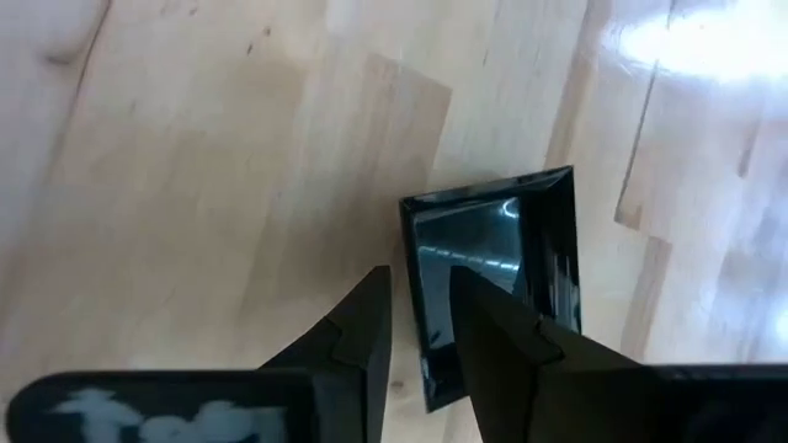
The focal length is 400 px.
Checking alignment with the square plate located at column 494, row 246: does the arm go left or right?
right

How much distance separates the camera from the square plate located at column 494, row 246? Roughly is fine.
approx. 13 cm

